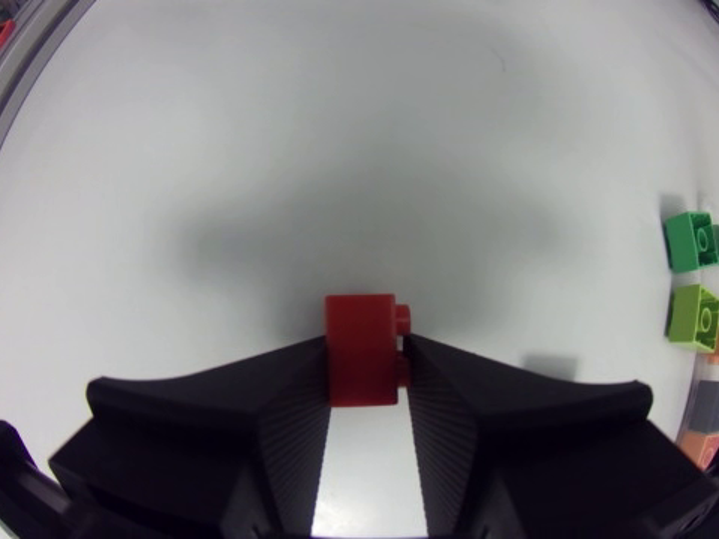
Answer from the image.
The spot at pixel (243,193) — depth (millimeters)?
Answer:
approximately 128 millimeters
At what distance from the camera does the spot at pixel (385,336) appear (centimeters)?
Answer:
approximately 9.1 centimeters
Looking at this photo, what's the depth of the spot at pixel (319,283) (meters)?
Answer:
approximately 0.125 meters
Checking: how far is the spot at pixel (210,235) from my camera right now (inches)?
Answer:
approximately 4.9 inches
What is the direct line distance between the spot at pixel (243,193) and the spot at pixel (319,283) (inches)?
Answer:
approximately 1.9 inches
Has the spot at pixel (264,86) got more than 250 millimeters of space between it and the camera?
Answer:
nope
